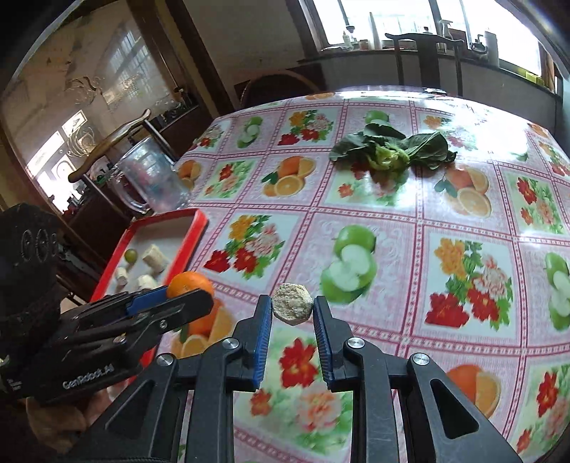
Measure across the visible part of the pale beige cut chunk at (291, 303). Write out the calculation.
Physical size ≈ 2.3 cm
Opposite edges: (289, 324), (294, 284)
Apparent size = √((294 − 289)² + (324 − 284)²) = 40 px
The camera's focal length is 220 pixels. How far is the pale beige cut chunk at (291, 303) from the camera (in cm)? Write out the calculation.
Depth = focal length × physical size / apparent size = 220 × 2.3 / 40 = 12.6 cm
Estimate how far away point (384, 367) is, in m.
0.06
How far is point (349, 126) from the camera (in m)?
0.32
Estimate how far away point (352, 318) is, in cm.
16.7
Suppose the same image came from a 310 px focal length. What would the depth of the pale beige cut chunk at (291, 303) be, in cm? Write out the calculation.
Depth = focal length × physical size / apparent size = 310 × 2.3 / 40 = 17.8 cm
